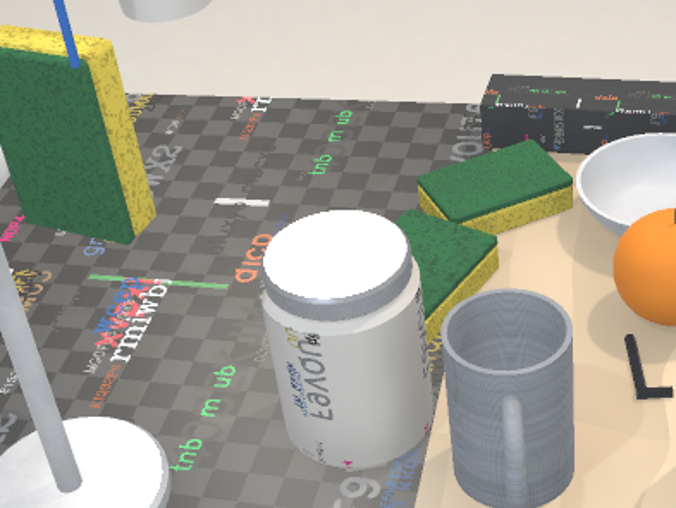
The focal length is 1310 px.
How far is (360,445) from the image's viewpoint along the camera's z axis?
71.1 cm

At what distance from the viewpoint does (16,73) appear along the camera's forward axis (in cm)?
53.8

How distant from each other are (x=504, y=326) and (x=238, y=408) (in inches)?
7.01

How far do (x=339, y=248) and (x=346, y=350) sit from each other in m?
0.055

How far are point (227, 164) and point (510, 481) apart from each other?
43.9 cm

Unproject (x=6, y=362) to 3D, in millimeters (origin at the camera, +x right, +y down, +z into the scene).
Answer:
(-214, 70, 840)

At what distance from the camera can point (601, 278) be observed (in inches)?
32.88

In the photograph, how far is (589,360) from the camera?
2.548 ft

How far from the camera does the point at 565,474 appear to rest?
2.274 feet

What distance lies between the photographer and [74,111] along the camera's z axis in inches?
21.10

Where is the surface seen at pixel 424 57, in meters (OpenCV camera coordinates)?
(0.183, -0.418, 2.790)

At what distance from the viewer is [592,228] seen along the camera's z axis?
2.878 feet

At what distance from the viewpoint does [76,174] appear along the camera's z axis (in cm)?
56.0

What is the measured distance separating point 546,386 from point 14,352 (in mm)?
266
